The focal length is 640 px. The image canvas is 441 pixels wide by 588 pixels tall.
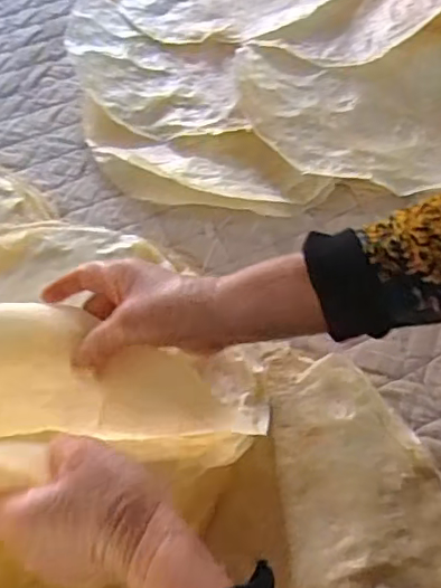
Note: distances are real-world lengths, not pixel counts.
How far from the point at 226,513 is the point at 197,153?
14.36 inches

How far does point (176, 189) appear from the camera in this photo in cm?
64.0

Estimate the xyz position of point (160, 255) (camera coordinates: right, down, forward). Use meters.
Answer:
(-0.056, -0.039, 0.620)

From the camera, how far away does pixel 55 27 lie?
826 millimetres

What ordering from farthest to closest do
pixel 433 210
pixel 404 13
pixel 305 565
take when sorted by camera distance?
pixel 404 13, pixel 305 565, pixel 433 210

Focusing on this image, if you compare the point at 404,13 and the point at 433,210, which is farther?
the point at 404,13

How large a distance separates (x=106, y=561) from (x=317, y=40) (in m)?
0.61

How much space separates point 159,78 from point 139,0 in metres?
0.16

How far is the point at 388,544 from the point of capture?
0.47 meters

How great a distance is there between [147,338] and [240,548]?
6.70 inches

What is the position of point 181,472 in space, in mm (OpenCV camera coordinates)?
(-24, 116, 443)

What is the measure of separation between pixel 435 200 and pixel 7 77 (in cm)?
59.2

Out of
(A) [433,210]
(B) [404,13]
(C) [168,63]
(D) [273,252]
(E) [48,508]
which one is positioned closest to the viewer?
(E) [48,508]

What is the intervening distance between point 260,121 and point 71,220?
8.79 inches

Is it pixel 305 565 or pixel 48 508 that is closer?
pixel 48 508

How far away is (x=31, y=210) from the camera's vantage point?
671 mm

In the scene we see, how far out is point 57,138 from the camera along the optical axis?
0.73m

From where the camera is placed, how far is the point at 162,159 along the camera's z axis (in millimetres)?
682

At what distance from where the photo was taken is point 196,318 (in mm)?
427

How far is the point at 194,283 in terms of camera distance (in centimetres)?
43.4

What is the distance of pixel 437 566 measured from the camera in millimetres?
462

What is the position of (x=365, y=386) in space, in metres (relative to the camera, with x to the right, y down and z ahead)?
(0.120, 0.075, 0.532)
